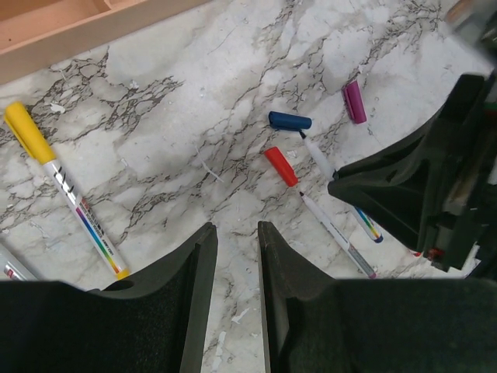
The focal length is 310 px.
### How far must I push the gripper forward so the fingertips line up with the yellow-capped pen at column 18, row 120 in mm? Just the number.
81

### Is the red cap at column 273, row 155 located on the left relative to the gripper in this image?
no

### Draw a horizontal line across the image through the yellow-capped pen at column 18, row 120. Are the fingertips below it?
yes

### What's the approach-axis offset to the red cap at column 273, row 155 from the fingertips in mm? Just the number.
116

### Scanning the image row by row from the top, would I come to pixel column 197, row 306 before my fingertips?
no

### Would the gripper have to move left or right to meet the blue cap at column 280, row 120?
right

